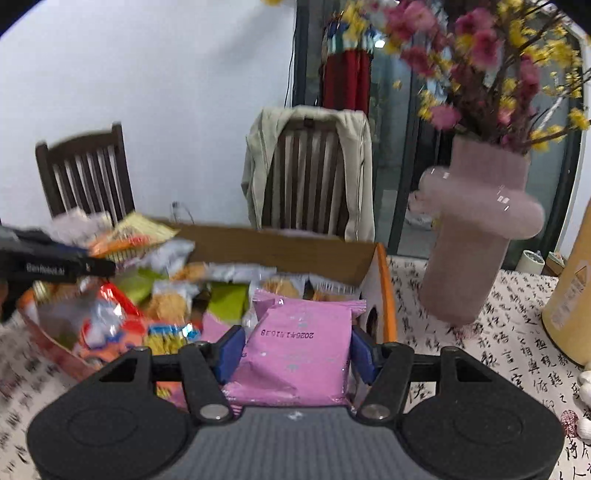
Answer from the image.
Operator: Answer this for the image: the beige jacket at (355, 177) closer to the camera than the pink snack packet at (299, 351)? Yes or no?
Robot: No.
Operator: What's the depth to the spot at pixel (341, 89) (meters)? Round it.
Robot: 0.95 meters.
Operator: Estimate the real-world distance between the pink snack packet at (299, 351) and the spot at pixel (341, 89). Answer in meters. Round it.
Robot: 1.15 meters.
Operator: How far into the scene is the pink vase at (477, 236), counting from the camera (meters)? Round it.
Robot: 0.23 meters.
